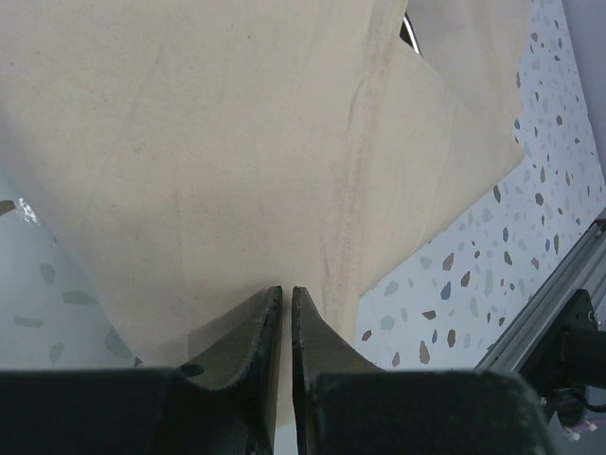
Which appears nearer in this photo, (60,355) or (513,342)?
(60,355)

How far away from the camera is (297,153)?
0.203 metres

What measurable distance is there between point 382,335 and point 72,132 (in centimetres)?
23.6

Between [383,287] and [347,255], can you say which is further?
[383,287]

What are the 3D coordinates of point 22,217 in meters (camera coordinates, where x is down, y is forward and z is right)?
(-0.006, 0.160, -0.126)

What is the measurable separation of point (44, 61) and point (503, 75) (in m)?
0.424

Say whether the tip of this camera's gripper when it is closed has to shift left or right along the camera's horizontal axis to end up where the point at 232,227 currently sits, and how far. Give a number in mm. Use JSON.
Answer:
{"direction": "left", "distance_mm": 30}

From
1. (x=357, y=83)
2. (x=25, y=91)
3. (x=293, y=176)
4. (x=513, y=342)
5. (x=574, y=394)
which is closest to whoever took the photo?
(x=25, y=91)

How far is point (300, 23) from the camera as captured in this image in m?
0.210

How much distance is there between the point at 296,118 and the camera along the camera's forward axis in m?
0.205

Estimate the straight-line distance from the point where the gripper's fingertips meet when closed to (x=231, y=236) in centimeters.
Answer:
5.2

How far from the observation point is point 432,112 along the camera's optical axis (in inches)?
10.03

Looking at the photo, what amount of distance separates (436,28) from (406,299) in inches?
9.72

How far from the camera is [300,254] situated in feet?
0.655

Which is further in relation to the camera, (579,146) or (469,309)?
(579,146)

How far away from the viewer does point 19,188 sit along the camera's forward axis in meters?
0.159

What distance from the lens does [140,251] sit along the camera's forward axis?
164 millimetres

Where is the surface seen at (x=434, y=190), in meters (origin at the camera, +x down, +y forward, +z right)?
(-0.028, 0.253, 0.086)

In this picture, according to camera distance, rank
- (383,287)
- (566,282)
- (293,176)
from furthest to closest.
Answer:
(566,282) → (383,287) → (293,176)

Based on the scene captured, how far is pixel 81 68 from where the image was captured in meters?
0.160

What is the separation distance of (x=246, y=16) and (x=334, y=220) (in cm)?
12.1

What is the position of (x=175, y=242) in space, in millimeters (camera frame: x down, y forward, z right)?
(5, 171, -62)

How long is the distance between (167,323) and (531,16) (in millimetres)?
561

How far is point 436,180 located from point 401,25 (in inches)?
4.10

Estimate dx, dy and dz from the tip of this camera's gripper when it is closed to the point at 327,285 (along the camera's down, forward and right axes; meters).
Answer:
(0.006, 0.058, 0.018)

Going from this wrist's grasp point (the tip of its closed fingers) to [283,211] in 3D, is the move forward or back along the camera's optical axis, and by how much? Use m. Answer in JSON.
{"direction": "forward", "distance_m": 0.049}

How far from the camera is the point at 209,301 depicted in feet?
0.579
